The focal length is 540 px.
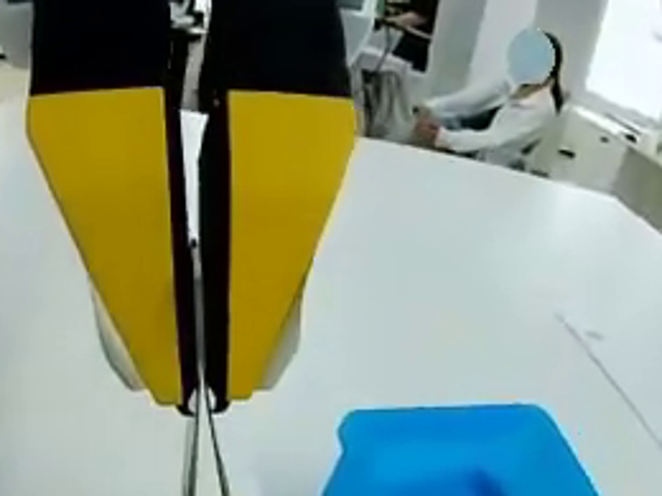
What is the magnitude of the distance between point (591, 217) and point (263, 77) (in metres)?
0.924

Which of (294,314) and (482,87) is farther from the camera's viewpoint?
(482,87)

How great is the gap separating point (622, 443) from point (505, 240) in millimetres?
312

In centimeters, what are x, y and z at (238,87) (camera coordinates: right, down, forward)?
(-1.3, -2.4, 7.8)

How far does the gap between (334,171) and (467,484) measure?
23.9 centimetres

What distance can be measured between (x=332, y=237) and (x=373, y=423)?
27.9 centimetres

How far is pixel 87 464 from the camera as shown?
0.209 meters

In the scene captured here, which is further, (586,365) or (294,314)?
(586,365)

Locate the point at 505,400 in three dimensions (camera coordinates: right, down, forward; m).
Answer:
(0.123, 0.100, 0.345)

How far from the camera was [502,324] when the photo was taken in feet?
1.436

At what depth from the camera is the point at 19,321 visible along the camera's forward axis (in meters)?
0.273

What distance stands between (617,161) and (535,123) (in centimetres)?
100.4

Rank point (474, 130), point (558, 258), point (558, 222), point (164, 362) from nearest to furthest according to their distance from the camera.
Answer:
point (164, 362) < point (558, 258) < point (558, 222) < point (474, 130)

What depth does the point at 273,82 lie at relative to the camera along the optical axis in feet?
0.261

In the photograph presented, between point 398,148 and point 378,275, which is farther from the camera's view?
point 398,148

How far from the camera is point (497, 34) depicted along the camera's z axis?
4.204 metres

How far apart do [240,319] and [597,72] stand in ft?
17.598

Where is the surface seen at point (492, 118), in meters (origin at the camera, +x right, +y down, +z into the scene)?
(0.739, -0.576, 2.294)

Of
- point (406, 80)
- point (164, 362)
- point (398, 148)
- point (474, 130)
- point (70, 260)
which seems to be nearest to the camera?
point (164, 362)

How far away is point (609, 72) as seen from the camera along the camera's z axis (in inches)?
177.44

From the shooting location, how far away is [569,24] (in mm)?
3934

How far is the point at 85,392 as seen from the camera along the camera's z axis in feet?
0.806

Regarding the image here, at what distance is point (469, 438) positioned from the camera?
9.85 inches
